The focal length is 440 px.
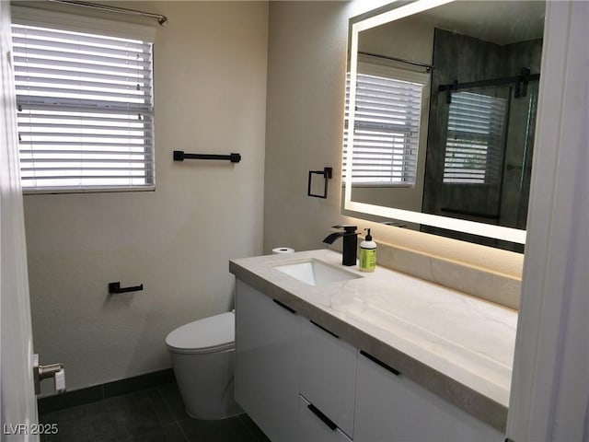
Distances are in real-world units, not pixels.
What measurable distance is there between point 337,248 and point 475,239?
2.65 feet

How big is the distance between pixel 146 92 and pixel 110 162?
43 cm

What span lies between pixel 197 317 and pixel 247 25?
1773mm

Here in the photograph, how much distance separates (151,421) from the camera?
2311mm

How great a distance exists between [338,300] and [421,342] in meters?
0.37

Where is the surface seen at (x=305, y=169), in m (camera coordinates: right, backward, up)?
(0.06, -2.43, 0.28)

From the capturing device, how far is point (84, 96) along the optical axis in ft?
7.43

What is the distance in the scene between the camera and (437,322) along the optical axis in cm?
130

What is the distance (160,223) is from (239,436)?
121 centimetres

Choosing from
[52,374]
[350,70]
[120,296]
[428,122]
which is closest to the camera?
[52,374]

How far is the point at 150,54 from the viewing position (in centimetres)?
238

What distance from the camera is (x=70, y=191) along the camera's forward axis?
2.26 metres

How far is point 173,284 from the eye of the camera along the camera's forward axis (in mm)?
2609

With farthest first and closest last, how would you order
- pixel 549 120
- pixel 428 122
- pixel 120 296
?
1. pixel 120 296
2. pixel 428 122
3. pixel 549 120

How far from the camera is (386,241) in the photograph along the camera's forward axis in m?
1.96

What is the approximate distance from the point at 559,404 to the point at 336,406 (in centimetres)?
97

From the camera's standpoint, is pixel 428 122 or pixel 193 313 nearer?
pixel 428 122

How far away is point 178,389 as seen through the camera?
2.62 m

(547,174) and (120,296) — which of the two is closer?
(547,174)

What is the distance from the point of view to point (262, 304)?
5.77 feet

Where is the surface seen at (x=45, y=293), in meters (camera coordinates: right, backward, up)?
(-1.28, -2.28, -0.37)

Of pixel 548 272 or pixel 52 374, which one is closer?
pixel 548 272

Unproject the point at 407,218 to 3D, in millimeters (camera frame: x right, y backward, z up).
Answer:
(467, -1837, 10)
